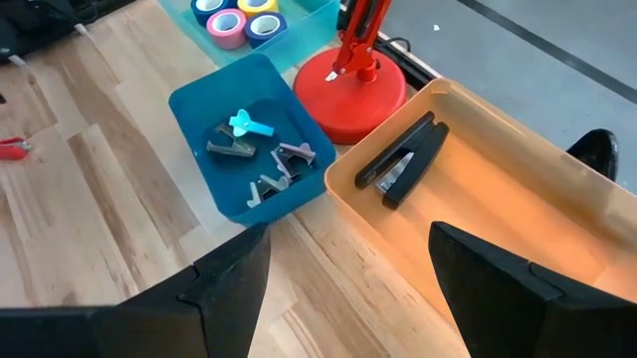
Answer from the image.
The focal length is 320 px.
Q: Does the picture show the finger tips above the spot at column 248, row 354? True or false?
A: true
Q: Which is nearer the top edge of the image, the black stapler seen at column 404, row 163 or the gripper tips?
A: the black stapler seen at column 404, row 163
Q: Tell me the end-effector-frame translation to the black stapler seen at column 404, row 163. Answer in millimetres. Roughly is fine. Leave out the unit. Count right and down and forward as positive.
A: (75, 51, 238)
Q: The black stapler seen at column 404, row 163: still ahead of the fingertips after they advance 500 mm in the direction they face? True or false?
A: false
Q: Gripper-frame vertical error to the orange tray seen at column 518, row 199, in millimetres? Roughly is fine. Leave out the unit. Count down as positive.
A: 86
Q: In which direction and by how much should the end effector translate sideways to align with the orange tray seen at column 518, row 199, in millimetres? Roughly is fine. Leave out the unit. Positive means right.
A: 198
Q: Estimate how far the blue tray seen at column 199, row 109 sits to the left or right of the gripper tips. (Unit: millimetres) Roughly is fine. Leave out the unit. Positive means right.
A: -166
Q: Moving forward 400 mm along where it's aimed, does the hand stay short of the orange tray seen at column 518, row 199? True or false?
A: false
